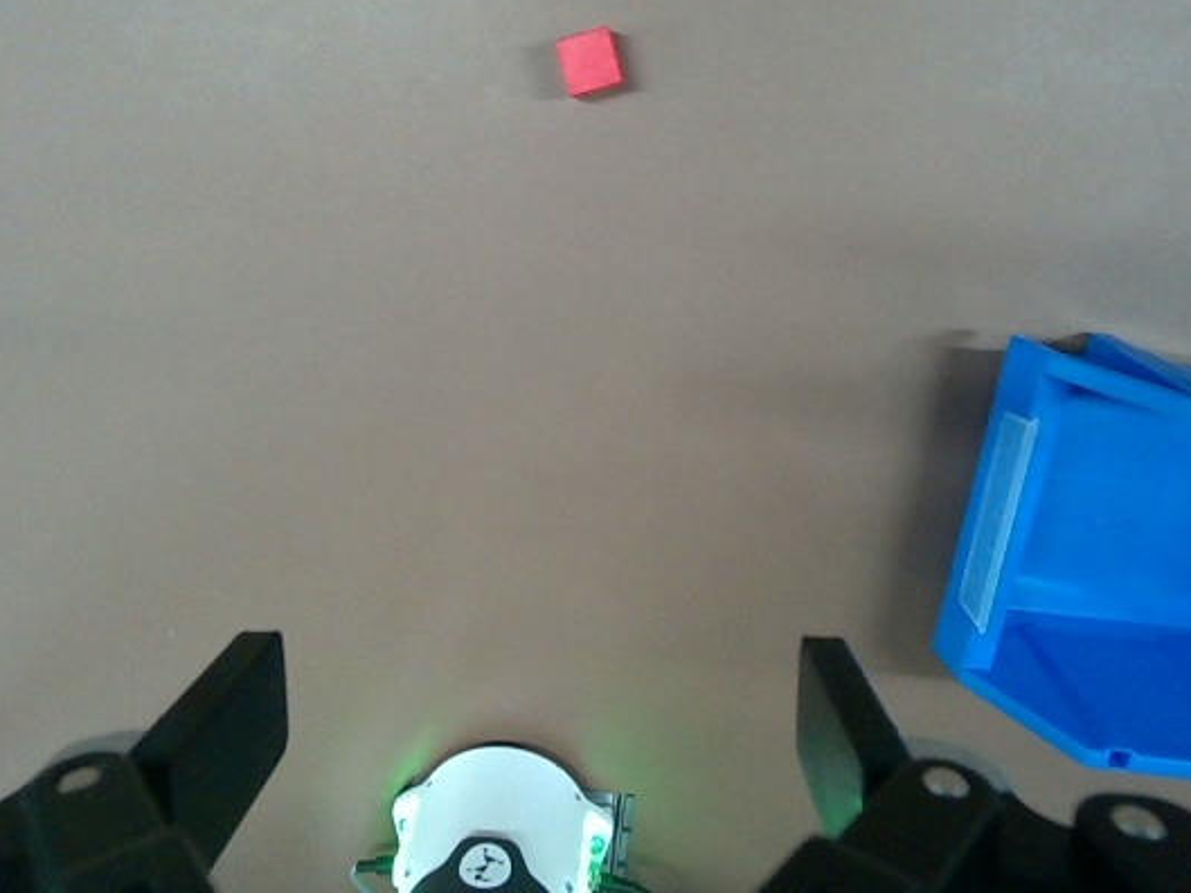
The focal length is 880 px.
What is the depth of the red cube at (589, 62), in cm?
49.2
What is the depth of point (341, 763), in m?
0.674
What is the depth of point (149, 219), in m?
0.565
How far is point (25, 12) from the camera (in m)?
0.535
